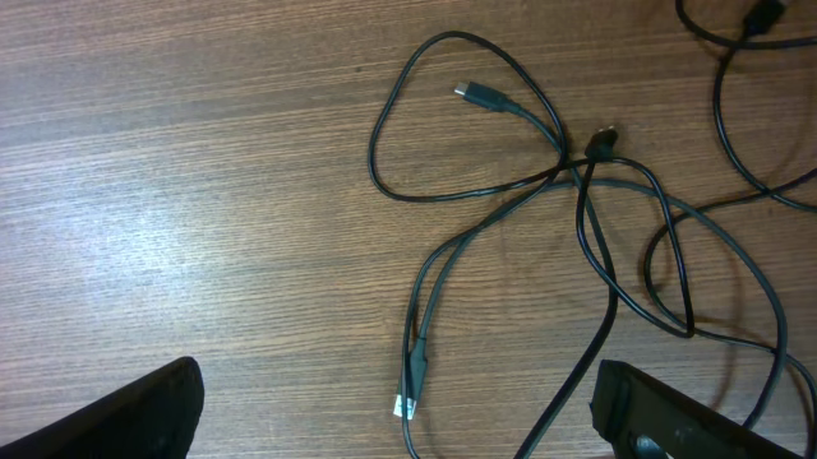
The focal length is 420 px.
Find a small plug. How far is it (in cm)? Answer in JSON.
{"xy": [478, 94], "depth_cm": 25.2}
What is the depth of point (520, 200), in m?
0.25
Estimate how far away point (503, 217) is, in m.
0.25
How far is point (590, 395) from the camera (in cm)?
24.8
